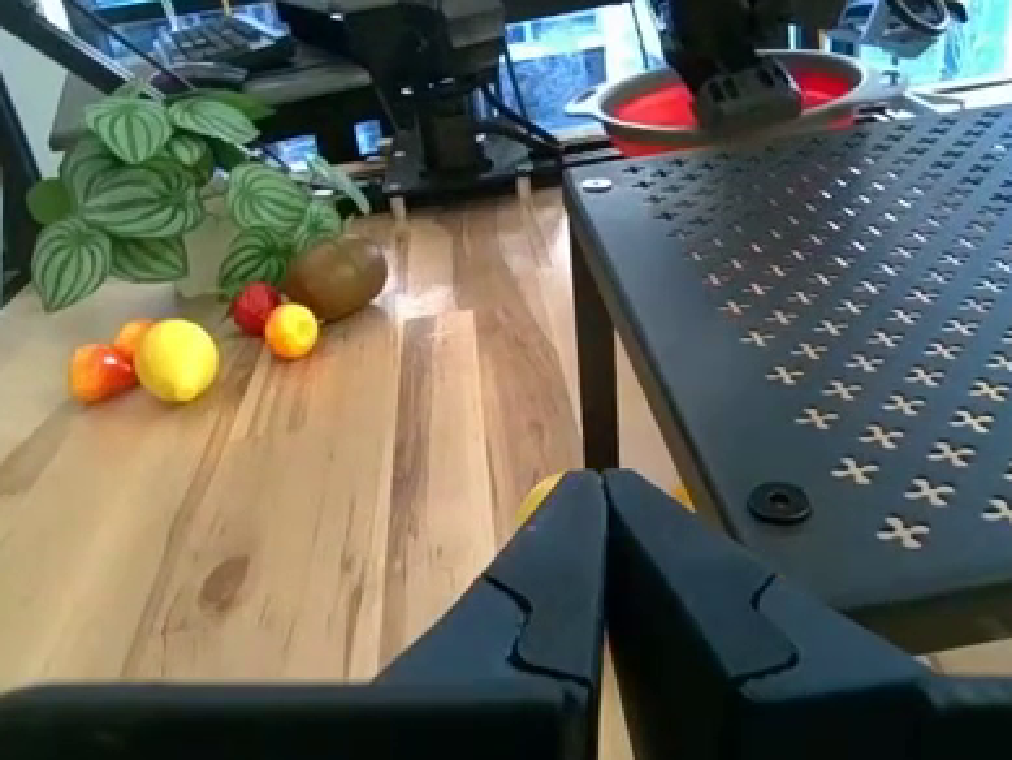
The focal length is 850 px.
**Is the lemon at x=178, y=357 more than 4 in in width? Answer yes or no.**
no

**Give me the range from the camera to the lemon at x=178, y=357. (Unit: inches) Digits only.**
18.8

